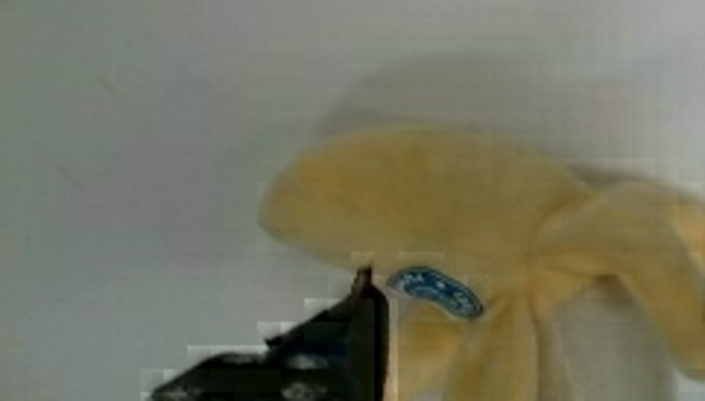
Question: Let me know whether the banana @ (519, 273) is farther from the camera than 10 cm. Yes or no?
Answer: Yes

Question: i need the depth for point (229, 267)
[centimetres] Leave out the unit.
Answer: 22.9

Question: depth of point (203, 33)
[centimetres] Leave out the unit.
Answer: 23.0

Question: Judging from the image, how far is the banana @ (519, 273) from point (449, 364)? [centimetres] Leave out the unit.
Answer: 2.9

